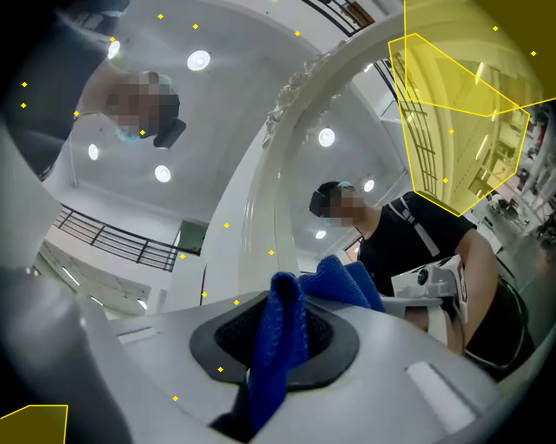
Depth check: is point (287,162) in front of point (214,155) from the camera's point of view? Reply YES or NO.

YES

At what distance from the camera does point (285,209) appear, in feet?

0.7

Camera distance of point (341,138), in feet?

11.2

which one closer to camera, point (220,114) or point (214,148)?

point (220,114)

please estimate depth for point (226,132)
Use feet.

9.6

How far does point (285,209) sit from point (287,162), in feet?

0.3

